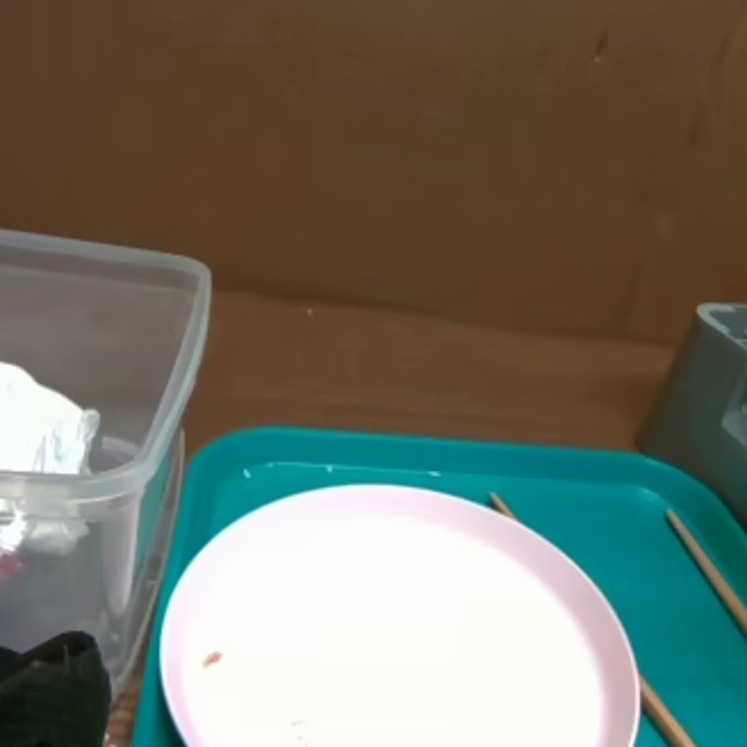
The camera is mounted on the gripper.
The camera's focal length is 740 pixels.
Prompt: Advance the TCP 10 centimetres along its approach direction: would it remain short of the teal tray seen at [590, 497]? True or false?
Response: True.

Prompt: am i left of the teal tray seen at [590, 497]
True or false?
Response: True.

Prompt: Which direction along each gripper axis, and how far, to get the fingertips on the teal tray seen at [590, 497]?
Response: Right: 7.5 centimetres; down: 16.7 centimetres; forward: 30.3 centimetres.

